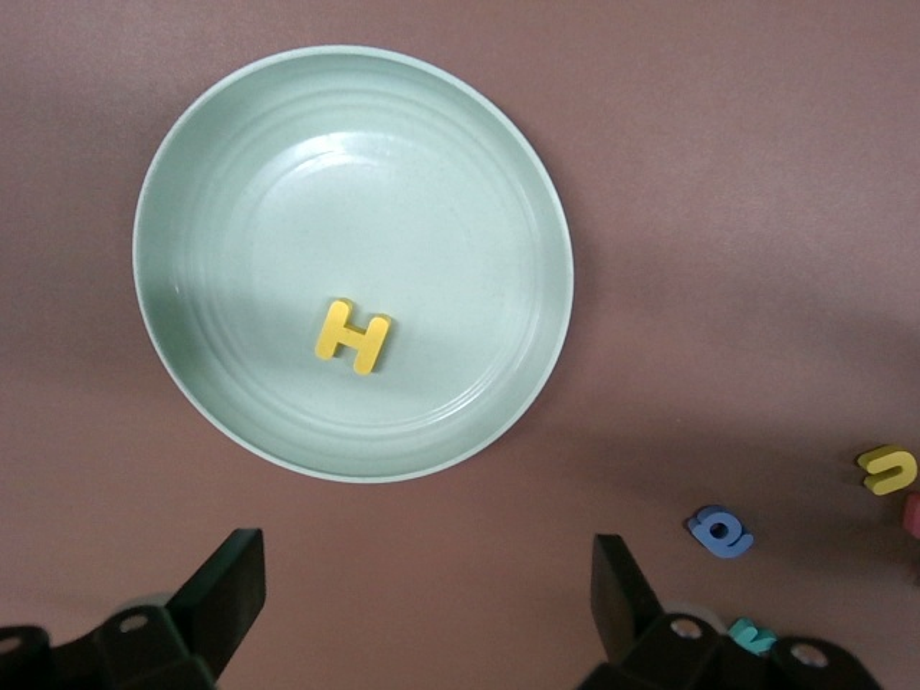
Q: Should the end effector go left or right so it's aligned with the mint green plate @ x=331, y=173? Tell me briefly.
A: Left.
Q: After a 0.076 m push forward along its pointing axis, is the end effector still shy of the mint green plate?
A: Yep.
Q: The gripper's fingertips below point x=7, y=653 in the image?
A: Nope.
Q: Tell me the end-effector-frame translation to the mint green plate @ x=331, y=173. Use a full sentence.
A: You'd move 0.052 m to the left, 0.136 m up and 0.107 m forward.
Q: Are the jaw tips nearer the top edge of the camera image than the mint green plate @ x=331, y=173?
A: Nope.
